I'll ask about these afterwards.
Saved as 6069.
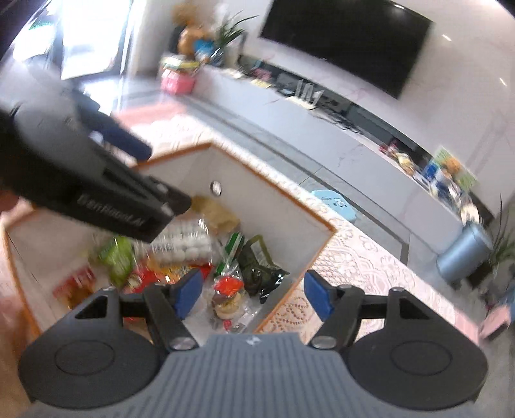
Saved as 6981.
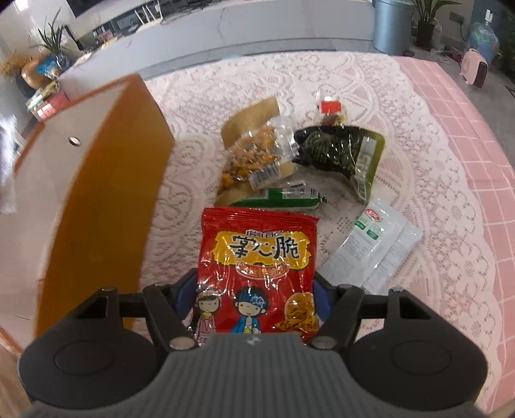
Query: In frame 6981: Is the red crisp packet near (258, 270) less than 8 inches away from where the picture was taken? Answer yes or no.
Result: yes
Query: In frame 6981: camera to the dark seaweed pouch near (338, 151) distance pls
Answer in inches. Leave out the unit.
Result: 8.2
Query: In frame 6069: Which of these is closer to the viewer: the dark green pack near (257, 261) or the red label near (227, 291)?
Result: red label
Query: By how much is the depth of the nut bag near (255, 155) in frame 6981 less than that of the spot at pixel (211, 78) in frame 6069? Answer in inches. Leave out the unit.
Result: 61.9
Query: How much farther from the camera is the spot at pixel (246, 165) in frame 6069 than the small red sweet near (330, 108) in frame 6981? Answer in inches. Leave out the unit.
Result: 3.2
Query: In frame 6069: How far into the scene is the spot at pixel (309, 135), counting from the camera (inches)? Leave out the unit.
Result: 61.9
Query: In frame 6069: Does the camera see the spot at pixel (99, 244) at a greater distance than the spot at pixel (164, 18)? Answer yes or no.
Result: no
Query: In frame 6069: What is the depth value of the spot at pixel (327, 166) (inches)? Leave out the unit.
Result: 62.7
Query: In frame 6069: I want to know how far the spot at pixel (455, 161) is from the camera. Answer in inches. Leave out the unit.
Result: 46.8
